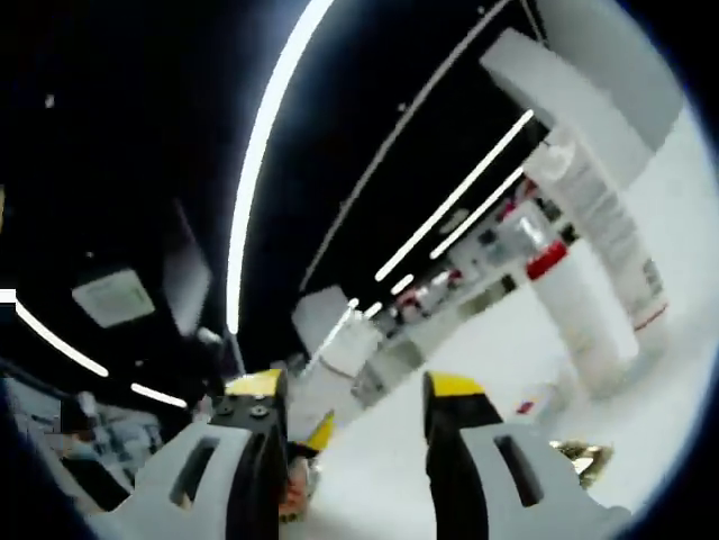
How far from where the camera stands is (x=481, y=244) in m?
4.87

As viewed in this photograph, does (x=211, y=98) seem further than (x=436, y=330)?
No

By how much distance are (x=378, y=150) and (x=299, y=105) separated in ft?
3.81

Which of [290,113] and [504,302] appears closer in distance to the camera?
[504,302]

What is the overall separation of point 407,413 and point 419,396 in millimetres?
71

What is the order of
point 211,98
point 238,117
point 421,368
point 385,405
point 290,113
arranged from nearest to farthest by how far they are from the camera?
point 385,405, point 421,368, point 211,98, point 238,117, point 290,113

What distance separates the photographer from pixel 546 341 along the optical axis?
0.27 meters

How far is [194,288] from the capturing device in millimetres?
692

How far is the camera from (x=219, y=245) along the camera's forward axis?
2.67m

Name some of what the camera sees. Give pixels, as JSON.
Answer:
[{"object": "tall white tube", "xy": [590, 299]}]

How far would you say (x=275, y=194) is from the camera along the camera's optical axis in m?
2.61

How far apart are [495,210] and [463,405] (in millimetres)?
5829

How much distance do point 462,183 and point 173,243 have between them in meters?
4.58

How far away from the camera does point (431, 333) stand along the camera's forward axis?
2751mm

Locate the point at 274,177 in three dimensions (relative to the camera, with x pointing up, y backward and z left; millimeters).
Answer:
(1023, -2397, 911)

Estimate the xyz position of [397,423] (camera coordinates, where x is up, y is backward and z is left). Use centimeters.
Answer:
(-29.1, -38.0, -7.6)

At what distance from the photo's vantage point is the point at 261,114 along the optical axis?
1.37 meters

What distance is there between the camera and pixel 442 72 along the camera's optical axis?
5.742 ft
